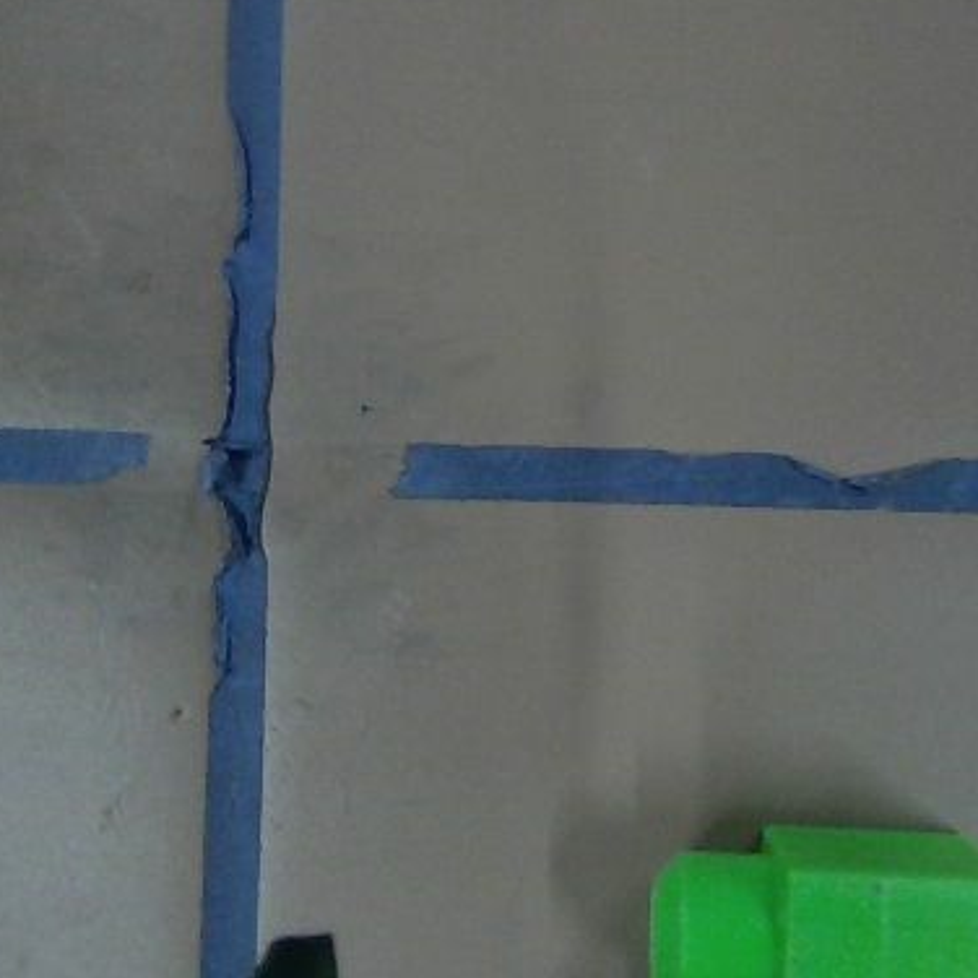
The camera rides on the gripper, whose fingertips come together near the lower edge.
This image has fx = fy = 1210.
**Question:** would 2.3 in of forward travel leave the gripper short of the green block
(yes/no)
**Answer:** no

**Question:** Could you work out how far sideways the hand needs to shift to line up with the green block?
**Answer:** 0.9 in right to line up with the green block.

